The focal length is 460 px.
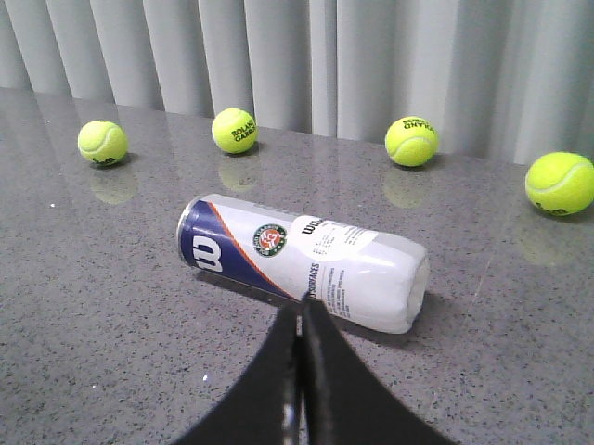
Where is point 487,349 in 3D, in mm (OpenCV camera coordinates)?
(144, 102, 343)

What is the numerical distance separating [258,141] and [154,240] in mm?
311

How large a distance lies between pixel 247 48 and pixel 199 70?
13.7 centimetres

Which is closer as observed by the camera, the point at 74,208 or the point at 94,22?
the point at 74,208

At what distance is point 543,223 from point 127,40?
0.82m

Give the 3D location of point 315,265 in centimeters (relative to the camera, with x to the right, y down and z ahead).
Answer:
(1.6, 4.1, 35.0)

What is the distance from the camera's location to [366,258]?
1.111 ft

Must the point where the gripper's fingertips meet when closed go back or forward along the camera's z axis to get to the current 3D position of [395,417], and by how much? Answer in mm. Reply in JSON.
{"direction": "back", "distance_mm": 50}

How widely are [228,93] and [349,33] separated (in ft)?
0.88

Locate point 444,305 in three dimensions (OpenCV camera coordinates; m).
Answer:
(0.126, 0.079, 0.386)

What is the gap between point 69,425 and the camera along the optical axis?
30.7 centimetres

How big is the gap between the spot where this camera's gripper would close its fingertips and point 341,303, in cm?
23.4

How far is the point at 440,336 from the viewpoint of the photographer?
0.36 m

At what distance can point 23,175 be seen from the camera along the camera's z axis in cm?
68.2

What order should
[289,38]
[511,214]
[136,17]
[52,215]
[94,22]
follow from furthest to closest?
[94,22] → [136,17] → [289,38] → [52,215] → [511,214]

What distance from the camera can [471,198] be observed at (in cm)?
54.7

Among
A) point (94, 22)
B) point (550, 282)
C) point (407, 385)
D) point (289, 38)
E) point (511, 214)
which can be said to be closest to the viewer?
point (407, 385)

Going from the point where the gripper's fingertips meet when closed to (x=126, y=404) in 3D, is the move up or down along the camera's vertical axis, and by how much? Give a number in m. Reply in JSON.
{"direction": "down", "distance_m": 0.101}

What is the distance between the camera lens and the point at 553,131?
60.2cm

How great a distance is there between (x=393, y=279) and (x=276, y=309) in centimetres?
11.5

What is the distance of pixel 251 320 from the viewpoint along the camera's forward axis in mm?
384

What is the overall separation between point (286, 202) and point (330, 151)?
17.2 centimetres

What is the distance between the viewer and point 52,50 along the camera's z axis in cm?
104.4

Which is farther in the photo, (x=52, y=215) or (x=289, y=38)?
(x=289, y=38)

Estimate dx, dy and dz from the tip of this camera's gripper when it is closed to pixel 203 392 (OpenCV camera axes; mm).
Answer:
(-66, 95, 207)

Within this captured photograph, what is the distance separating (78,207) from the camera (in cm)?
58.4

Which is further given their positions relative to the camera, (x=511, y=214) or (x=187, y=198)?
(x=187, y=198)
